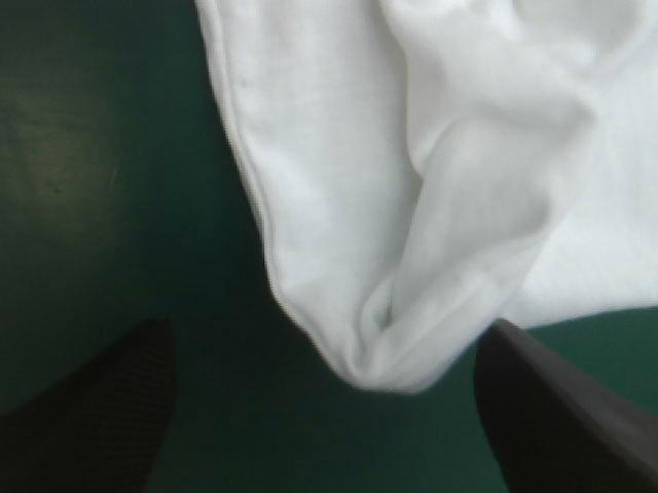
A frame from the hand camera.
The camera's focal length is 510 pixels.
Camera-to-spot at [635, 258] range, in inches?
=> approximately 5.3 in
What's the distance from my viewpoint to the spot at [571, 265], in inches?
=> approximately 5.1 in
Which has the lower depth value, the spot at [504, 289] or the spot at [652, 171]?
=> the spot at [504, 289]
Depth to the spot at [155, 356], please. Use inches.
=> approximately 4.2 in
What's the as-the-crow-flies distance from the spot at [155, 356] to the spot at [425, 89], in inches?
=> approximately 3.2 in
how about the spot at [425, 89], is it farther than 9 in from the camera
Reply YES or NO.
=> NO
